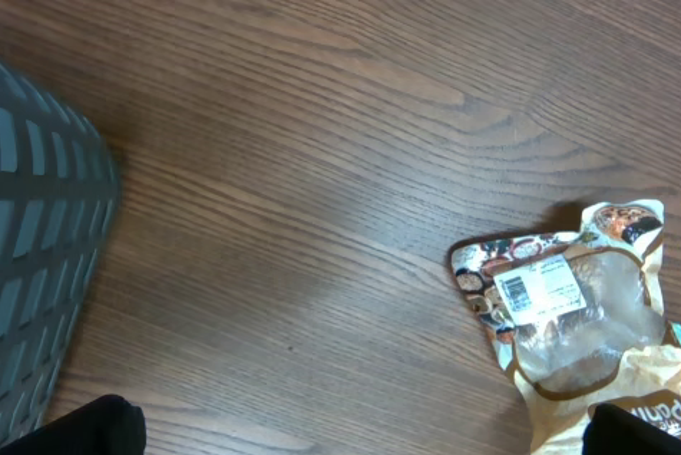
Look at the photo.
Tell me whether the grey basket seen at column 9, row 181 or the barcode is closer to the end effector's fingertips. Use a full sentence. Between the grey basket and the barcode, my fingertips are closest to the grey basket.
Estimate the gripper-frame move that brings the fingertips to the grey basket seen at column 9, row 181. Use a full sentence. The TCP reaches the grey basket seen at column 9, row 181 after a tool-frame translation of 12.9 cm left, 2.3 cm up and 9.5 cm forward.
